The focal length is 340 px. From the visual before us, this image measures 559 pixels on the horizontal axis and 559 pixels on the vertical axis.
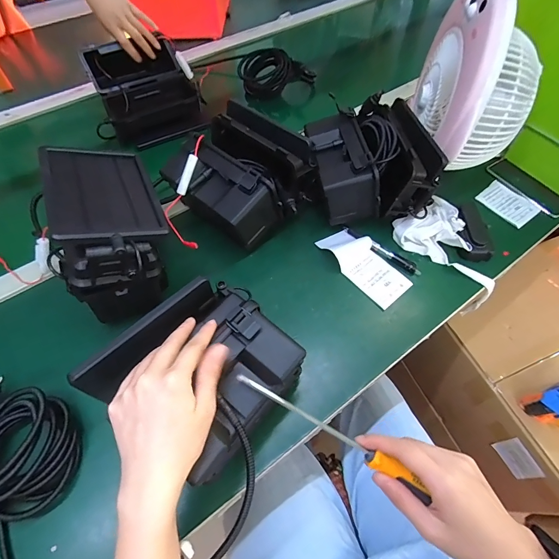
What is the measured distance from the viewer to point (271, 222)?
0.525 m

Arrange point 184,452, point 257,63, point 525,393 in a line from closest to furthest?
point 184,452, point 525,393, point 257,63

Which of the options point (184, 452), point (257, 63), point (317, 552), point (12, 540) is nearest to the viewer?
point (184, 452)

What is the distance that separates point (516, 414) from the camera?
0.597 meters

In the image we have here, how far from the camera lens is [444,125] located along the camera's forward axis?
494 millimetres

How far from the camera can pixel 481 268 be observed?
0.538 meters

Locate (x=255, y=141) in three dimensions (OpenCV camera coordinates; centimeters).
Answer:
(-3.6, -20.6, 51.7)

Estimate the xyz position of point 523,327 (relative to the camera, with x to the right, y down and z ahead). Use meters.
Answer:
(0.474, 0.094, 0.669)

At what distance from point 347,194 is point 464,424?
0.591m

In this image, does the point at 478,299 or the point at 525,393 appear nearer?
the point at 478,299

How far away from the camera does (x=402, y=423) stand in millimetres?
583

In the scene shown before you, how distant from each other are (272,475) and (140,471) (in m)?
0.344

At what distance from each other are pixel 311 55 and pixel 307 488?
140.5 centimetres

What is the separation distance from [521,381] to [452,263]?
29.2 cm

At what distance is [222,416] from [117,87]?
674 mm

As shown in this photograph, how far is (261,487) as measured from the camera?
0.534 meters

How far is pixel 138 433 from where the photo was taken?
280 mm

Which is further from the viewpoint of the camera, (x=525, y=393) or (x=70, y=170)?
(x=525, y=393)

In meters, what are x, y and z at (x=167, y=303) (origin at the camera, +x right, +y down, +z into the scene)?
(-0.119, 0.025, 0.364)

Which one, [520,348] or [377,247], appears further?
[520,348]

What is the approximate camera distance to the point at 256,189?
0.467 m

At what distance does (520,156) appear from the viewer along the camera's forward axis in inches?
24.16

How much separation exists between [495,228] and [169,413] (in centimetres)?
56.1
